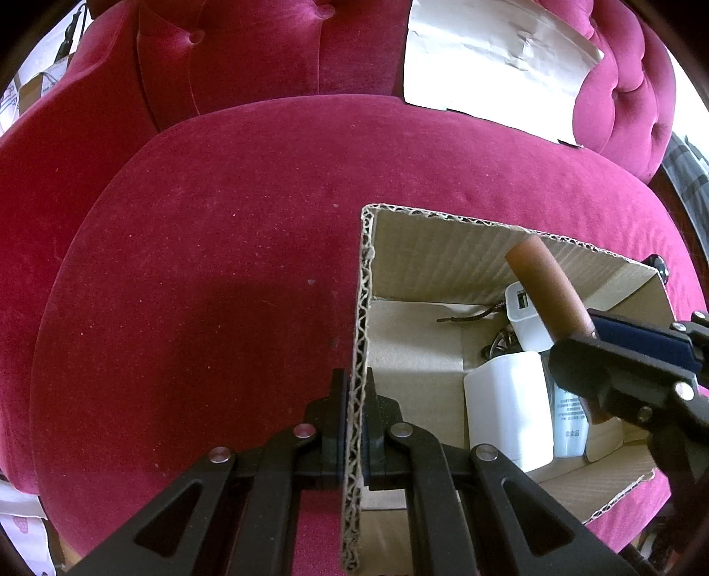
### what is distance of the larger white block at <510, 408> to the camera
Use a full sentence.
Measured from the camera, the larger white block at <510, 408> is 3.5 inches away.

### i need the depth for the brown tube at <550, 293>
Use a full sentence.
From the lens, the brown tube at <550, 293> is about 2.9 inches away.

### How far would I have to move to get from the pale blue bottle at <570, 421> to the larger white block at <510, 408> in a straight line? Use a full sentence.
Between the pale blue bottle at <570, 421> and the larger white block at <510, 408>, the distance is 2.4 inches.

### How far is the brown tube at <550, 293> to the small white charger cube at <523, 319>? Use a full sentence.
The estimated distance from the small white charger cube at <523, 319> to the brown tube at <550, 293> is 1.5 inches.

### Range to the open cardboard box at <443, 262>? Use a full sentence.
The image puts the open cardboard box at <443, 262> at a depth of 4.6 inches.

